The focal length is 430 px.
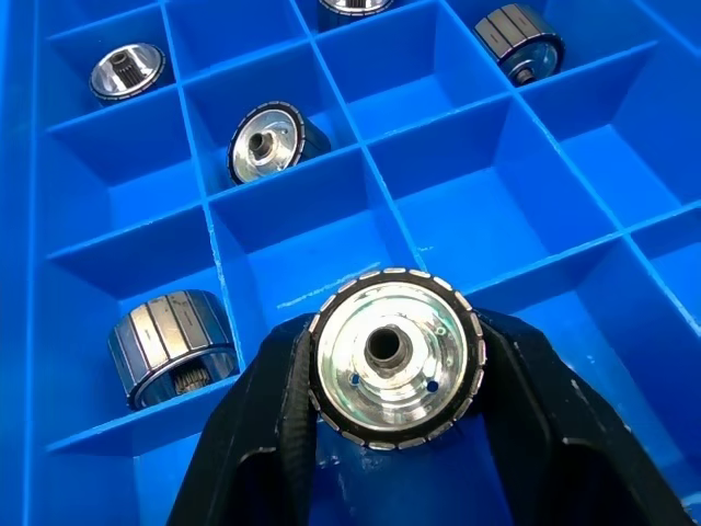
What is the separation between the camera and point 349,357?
9.5cm

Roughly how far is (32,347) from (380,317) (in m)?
0.087

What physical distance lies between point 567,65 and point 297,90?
0.110m

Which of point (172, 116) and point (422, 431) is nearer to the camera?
point (422, 431)

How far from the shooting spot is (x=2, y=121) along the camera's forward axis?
0.427 ft

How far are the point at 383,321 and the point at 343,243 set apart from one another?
0.201ft

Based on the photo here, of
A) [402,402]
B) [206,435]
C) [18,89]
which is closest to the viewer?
[206,435]

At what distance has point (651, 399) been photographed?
0.116 metres

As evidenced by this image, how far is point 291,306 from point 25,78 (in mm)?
124

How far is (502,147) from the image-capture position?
0.489 ft

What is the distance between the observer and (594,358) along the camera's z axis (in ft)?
0.409

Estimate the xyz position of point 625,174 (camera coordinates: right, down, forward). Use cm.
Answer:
(9.8, -3.3, 15.3)

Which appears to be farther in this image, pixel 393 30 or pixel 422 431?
pixel 393 30

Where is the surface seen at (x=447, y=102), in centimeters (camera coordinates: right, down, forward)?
(4.0, -6.8, 17.7)

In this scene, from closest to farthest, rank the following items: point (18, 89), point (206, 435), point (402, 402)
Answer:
point (206, 435), point (402, 402), point (18, 89)

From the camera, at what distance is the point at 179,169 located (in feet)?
0.581

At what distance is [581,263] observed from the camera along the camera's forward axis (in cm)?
11.5

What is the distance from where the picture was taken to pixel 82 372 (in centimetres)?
12.1

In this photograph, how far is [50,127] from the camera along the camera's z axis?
149 millimetres

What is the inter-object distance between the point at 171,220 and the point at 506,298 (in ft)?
0.327

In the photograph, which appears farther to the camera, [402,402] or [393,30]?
[393,30]

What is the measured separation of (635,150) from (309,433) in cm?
15.1

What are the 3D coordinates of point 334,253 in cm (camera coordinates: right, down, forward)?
(-0.6, -0.4, 15.2)
